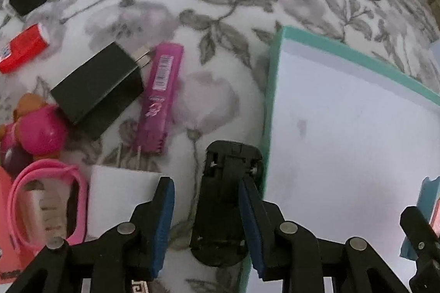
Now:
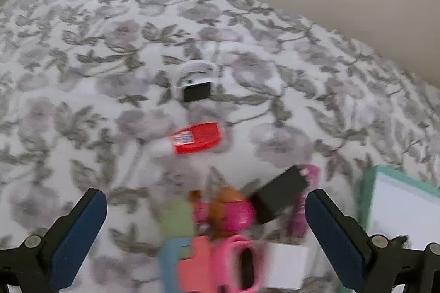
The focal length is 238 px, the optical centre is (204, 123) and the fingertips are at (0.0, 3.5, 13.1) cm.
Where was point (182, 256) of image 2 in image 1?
out of view
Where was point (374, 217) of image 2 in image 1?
[294, 112]
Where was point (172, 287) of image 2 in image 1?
out of view
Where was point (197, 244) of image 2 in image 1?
out of view
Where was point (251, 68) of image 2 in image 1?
out of view
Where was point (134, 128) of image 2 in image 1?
out of view
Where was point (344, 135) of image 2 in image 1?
[233, 1]
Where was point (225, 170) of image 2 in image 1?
[52, 76]
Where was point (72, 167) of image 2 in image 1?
out of view
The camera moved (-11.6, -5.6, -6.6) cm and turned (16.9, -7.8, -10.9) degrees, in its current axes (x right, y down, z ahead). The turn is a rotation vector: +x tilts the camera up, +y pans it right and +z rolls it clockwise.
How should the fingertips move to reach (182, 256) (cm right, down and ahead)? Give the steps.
In image 1: out of view, so can't triangulate
Depth ≈ 15.9 cm
Right of the camera ≈ -1.6 cm
Down from the camera ≈ 10.0 cm
Offset = (right, down, depth) - fingertips = (-1.6, 10.0, 15.9) - (0.0, 3.5, 13.1) = (-1.6, 6.5, 2.8) cm
Between the fingers? no
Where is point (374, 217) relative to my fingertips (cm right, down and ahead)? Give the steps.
In image 1: (294, 112)
Lens distortion: too large to triangulate
Depth ≈ 21.6 cm
Right of the camera ≈ 20.5 cm
Down from the camera ≈ 11.3 cm
Offset = (right, down, depth) - fingertips = (20.5, 11.3, 21.6) - (0.0, 3.5, 13.1) = (20.5, 7.8, 8.5) cm
Between the fingers? no
